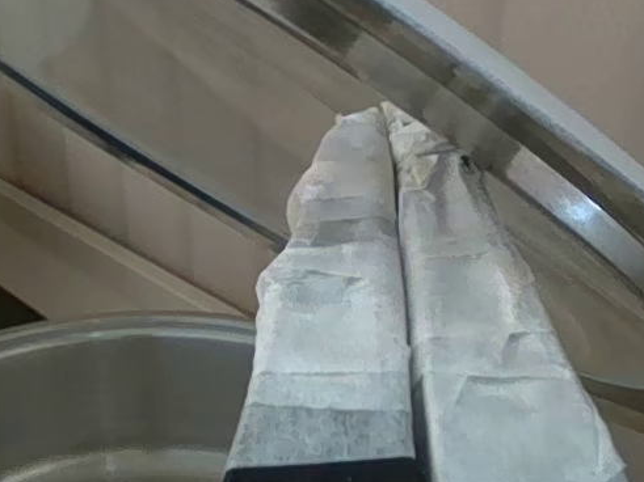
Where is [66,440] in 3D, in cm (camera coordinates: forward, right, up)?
(37.6, -11.4, -8.8)

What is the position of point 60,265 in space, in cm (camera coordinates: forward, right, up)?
(63.4, -19.9, -1.8)

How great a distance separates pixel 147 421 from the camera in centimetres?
38.5

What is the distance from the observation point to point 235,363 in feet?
1.23

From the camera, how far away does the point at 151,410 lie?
383 millimetres

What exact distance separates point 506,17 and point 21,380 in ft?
0.85

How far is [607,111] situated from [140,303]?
364 millimetres

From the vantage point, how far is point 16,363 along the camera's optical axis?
358 millimetres

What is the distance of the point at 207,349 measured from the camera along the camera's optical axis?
37.6 centimetres

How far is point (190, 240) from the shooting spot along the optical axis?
584 millimetres

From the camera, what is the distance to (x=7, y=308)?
0.58 metres

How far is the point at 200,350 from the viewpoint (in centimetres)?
37.6

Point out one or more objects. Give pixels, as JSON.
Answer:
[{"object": "lid", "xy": [215, 1]}]
